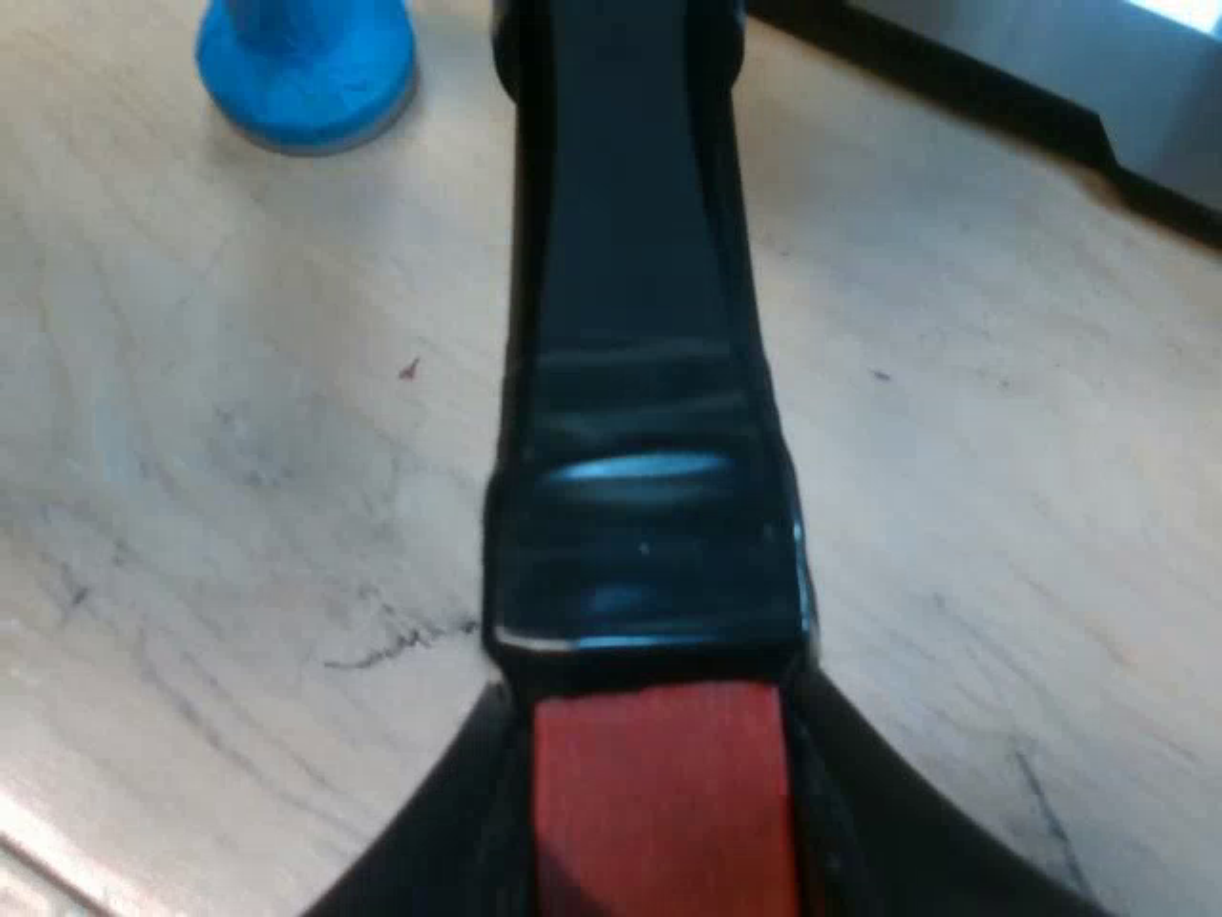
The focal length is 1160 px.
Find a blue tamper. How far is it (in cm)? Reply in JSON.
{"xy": [306, 67], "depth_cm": 26.6}
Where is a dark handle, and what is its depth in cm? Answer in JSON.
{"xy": [640, 383], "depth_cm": 9.5}
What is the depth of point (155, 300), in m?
0.27
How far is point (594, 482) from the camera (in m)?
0.09
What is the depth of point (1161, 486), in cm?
25.2
